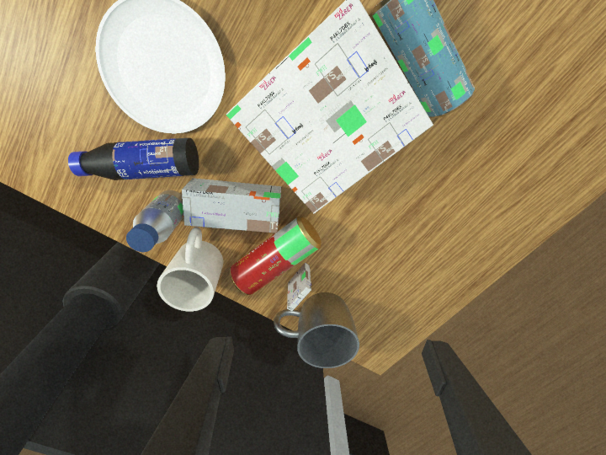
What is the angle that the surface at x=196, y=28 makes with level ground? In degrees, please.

23 deg

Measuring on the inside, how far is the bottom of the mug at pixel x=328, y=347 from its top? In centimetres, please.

7.7 cm

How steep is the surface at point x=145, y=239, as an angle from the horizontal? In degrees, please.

0 deg

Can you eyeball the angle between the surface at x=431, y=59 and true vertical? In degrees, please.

78 deg

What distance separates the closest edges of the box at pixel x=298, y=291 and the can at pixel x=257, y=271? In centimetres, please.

2.3 cm

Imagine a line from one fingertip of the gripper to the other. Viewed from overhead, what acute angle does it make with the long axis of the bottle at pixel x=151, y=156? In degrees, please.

4 deg

